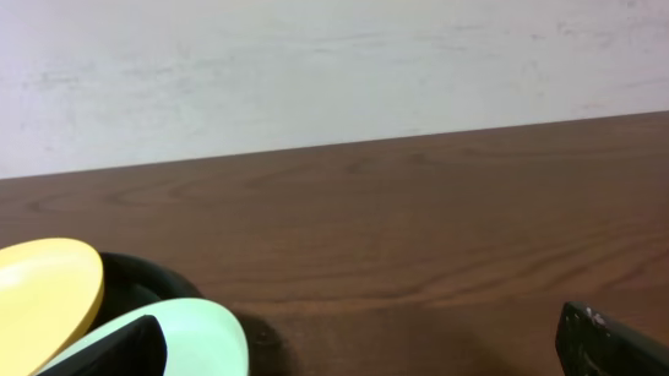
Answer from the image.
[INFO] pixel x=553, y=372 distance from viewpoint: 25.5 centimetres
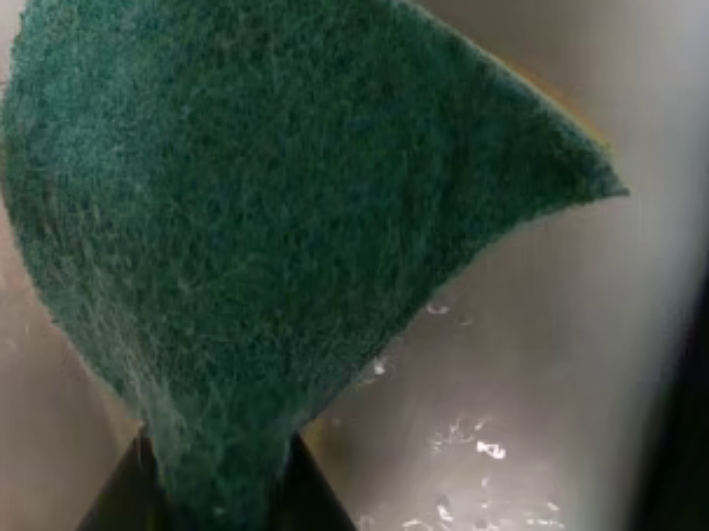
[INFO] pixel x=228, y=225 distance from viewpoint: 7.2 centimetres
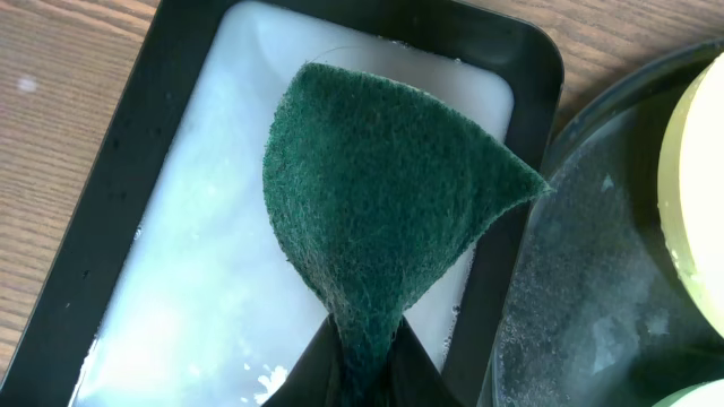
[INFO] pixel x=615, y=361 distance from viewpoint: 19.2 centimetres
